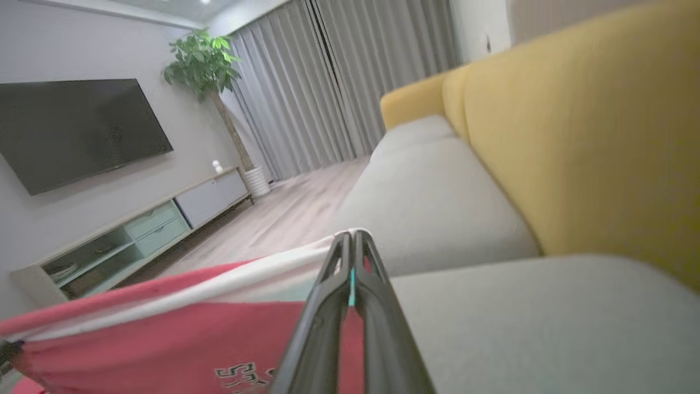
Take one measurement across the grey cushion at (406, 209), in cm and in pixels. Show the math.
Real size ≈ 53.4 cm
Opposite edges: (331, 220), (503, 195)
Apparent size = √((503 − 331)² + (220 − 195)²) = 174 px
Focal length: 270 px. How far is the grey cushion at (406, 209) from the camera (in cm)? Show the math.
Distance = focal length × real size / apparent size = 270 × 53.4 / 174 = 82.9 cm
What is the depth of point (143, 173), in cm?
244.1
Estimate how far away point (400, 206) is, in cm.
81.8
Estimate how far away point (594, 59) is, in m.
0.38
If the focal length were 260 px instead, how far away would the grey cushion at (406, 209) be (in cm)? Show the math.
Distance = focal length × real size / apparent size = 260 × 53.4 / 174 = 79.8 cm
